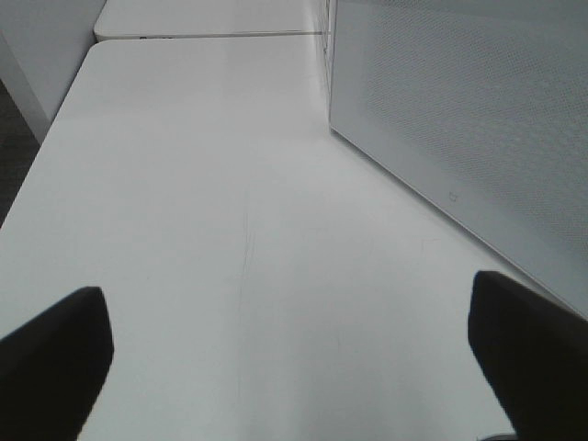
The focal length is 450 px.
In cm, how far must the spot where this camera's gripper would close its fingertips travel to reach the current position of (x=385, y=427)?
25.8

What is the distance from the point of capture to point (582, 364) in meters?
0.079

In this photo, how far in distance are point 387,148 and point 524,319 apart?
0.385m

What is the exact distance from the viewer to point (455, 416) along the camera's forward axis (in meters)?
0.335

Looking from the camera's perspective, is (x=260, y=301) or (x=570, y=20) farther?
(x=260, y=301)

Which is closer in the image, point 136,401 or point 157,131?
point 136,401

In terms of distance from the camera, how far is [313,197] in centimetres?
47.7

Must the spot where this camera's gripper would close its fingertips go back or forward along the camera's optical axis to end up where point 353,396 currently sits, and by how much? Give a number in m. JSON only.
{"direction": "forward", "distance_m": 0.225}

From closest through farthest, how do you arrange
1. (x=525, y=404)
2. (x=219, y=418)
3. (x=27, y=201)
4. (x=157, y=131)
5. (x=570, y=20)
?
(x=525, y=404) < (x=570, y=20) < (x=219, y=418) < (x=27, y=201) < (x=157, y=131)

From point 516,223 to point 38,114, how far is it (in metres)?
0.540

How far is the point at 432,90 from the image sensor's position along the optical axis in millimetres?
383

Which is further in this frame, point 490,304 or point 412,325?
point 412,325

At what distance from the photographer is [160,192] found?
0.487 m

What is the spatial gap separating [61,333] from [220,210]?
0.372 m

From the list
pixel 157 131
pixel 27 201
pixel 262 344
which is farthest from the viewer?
pixel 157 131

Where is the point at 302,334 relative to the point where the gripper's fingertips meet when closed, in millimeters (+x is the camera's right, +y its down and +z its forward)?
(9, 80, 257)

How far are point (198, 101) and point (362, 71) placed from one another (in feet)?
0.776

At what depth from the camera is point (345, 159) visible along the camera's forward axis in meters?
0.511

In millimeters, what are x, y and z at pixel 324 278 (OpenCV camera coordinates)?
(30, 71, 412)

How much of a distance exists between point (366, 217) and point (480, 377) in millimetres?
173

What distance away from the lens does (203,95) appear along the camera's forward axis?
0.596 m

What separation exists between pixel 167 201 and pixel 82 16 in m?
0.373

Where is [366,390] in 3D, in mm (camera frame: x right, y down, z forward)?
(56, 145, 348)

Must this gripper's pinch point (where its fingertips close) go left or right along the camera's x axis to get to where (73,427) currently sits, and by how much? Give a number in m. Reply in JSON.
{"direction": "left", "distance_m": 0.048}

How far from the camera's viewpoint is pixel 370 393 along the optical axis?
347 mm

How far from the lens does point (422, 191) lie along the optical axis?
1.498ft

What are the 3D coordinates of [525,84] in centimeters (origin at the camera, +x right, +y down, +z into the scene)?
(15.9, -7.9, 31.2)
